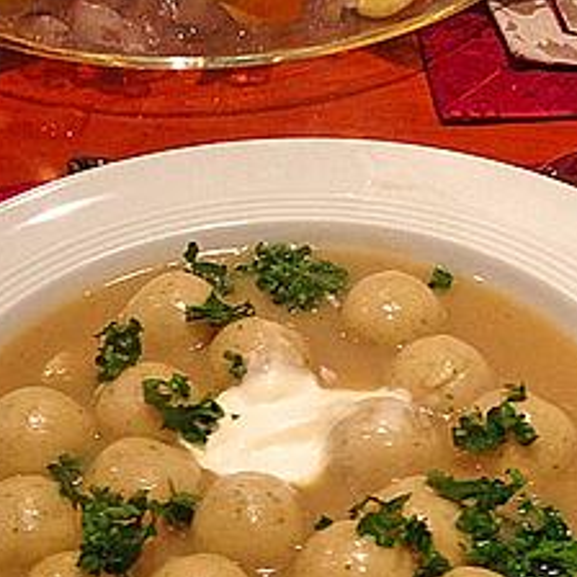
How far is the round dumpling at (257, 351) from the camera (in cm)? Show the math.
Edge pixels: (207, 359), (303, 338)
True size ≈ 2.5 cm
Size in the image = √((303 − 207)² + (359 − 338)²) = 98 px
Focal length ≈ 1850 px
Depth = focal length × true size ÷ size in the image = 1850 × 2.5 ÷ 98 = 47.2 cm
